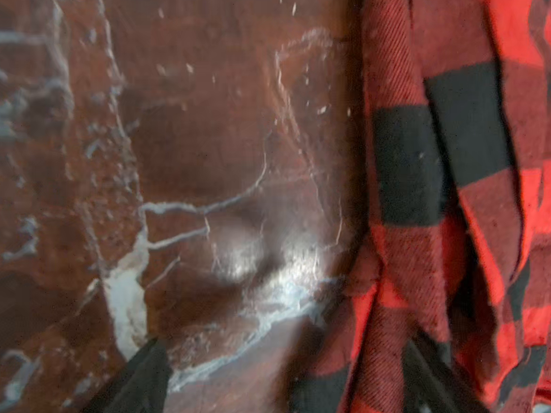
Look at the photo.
sensor-to-spot at pixel (x=258, y=296) distance: 12.4 centimetres.
farther item, the spot at pixel (x=405, y=231) vs the spot at pixel (x=80, y=95): The spot at pixel (x=405, y=231).
the spot at pixel (x=382, y=23) distance from viewpoint: 10.5 centimetres.
the spot at pixel (x=71, y=400) distance to camera: 10.3 centimetres.
